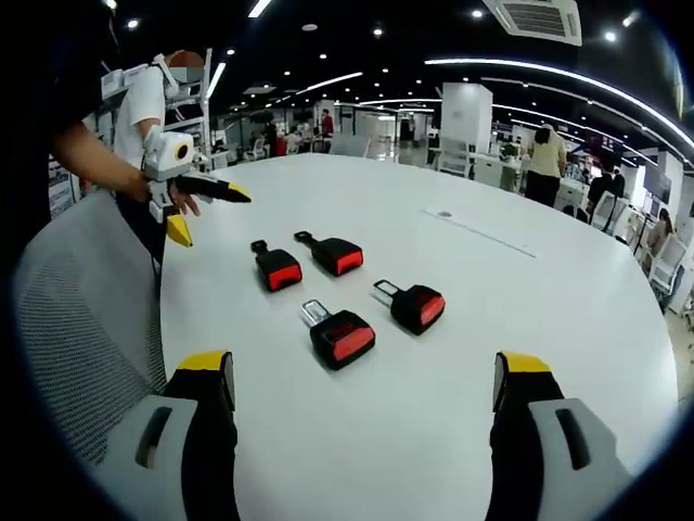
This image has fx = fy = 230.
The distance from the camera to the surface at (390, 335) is 0.241 metres.
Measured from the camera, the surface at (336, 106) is 6.159 metres away.
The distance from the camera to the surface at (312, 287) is 0.320 metres.
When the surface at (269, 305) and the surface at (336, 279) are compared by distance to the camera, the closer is the surface at (269, 305).
